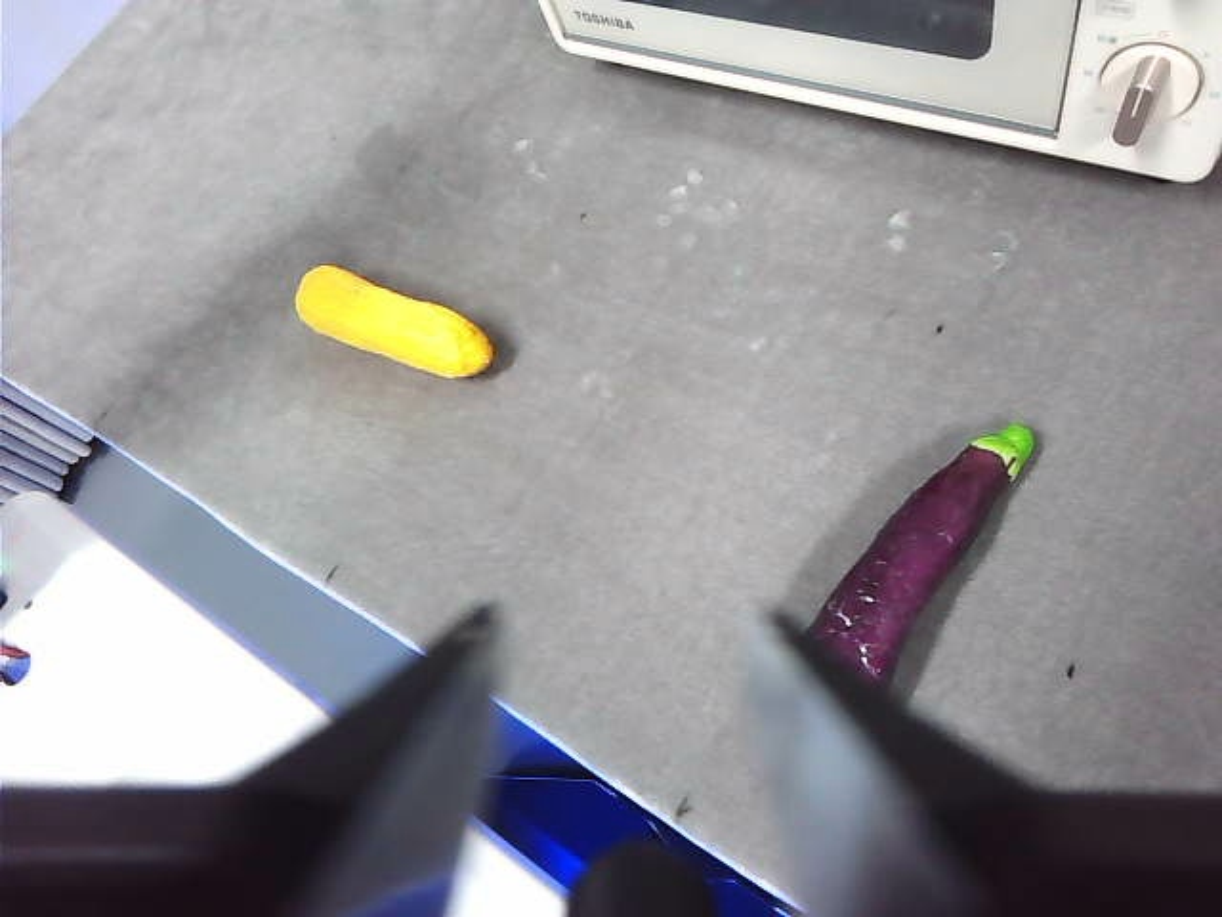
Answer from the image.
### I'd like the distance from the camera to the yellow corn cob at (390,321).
~473 mm.

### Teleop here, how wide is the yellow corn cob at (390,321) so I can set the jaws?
~37 mm.

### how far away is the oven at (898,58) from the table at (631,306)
~176 mm.

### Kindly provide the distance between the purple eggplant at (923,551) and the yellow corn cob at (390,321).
~301 mm.

